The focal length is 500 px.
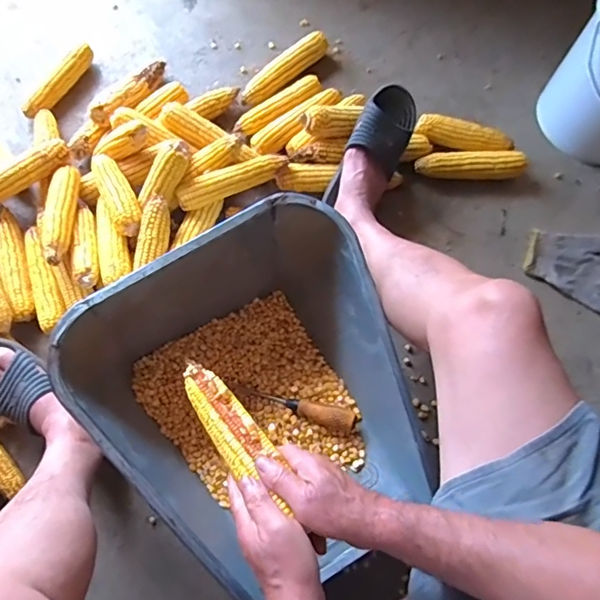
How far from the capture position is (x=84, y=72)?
106.3 cm

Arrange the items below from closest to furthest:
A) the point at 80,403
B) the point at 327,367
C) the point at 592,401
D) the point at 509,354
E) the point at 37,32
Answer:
the point at 509,354
the point at 80,403
the point at 327,367
the point at 592,401
the point at 37,32

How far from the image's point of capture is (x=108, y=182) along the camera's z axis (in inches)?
33.27

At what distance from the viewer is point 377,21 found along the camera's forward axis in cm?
123.6

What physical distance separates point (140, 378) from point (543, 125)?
101.6cm

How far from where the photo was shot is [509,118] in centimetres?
119.4

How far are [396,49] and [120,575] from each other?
122.2cm

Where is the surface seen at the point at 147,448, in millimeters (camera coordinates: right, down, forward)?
(-216, 211, 679)

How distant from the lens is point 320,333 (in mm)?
835

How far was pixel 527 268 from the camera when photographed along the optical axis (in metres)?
1.00

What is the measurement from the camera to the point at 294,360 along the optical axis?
832 millimetres

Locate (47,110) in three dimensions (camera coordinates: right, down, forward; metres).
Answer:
(-0.527, -0.393, 1.009)

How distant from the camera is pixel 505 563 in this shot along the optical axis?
37.7 centimetres

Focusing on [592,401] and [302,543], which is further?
[592,401]

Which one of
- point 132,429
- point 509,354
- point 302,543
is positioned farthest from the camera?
point 132,429

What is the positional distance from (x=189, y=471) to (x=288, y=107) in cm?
73.7

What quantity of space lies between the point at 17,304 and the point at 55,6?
803mm

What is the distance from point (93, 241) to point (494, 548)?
2.465 ft

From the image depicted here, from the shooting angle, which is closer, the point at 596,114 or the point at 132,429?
the point at 132,429

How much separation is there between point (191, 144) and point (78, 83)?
1.129 feet

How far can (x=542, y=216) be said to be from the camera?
1055 mm

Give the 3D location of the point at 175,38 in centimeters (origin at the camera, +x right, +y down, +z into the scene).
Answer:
(-29.3, -60.8, 116.1)

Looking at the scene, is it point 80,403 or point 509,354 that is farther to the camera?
point 80,403
